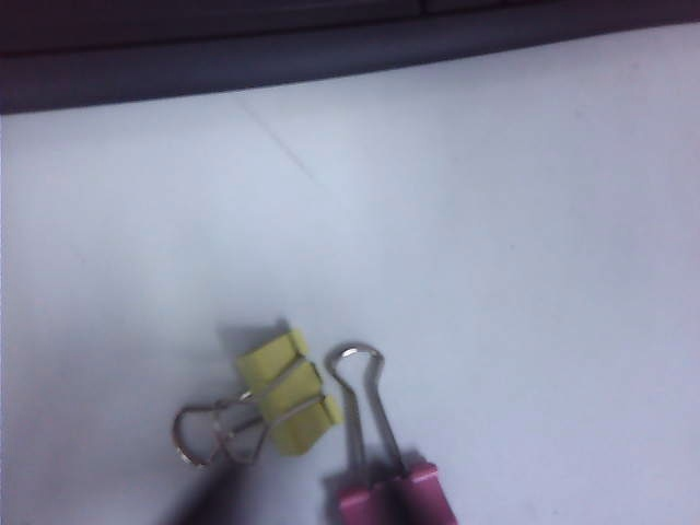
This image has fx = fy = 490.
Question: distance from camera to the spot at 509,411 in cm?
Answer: 13.1

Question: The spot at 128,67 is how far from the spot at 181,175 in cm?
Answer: 2.5

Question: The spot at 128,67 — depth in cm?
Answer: 10.7

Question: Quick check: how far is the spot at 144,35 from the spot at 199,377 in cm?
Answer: 7.6

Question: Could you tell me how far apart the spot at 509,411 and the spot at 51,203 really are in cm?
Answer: 12.2

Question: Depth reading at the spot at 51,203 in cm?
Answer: 11.2

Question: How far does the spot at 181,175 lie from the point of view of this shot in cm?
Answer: 11.9

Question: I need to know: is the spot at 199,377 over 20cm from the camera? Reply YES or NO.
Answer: NO.

